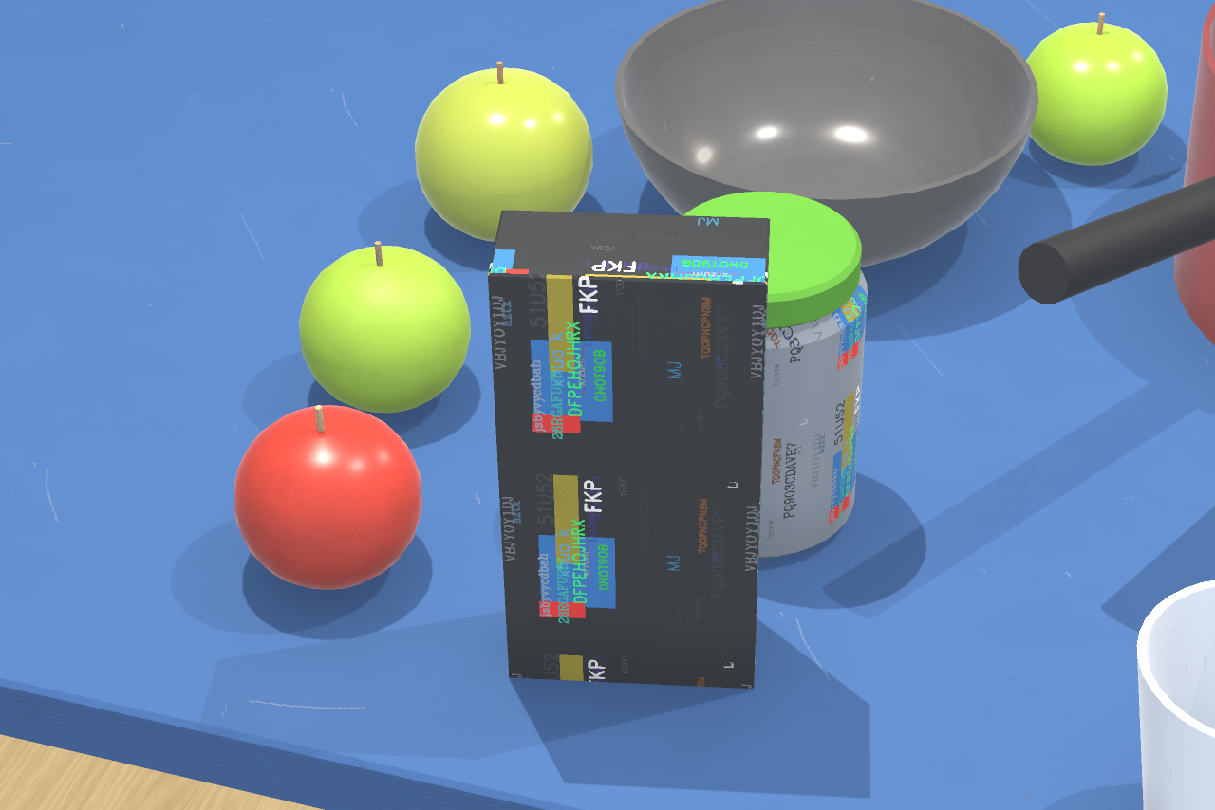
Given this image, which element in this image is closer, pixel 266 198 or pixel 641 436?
pixel 641 436

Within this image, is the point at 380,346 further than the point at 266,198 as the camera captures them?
No

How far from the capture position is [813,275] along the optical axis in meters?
0.851

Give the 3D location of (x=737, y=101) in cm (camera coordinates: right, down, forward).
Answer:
(6.1, -14.3, 113.8)

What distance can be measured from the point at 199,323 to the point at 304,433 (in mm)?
184

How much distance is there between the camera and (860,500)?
944mm

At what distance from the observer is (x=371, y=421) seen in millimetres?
892

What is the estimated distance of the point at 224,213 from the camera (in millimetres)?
1113

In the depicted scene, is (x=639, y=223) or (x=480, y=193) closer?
(x=639, y=223)

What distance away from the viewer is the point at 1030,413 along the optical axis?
98.7 cm

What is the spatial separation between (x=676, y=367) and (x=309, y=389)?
0.892 feet

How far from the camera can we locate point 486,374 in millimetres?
1013

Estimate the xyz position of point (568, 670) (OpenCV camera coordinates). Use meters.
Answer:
(-0.014, 0.095, 0.862)

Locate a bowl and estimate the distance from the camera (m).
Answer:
(831,111), 1.144 m

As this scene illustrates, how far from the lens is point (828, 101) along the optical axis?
45.05 inches

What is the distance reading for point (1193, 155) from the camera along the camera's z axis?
1014 mm

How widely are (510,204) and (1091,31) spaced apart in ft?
0.929

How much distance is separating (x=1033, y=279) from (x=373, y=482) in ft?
0.803
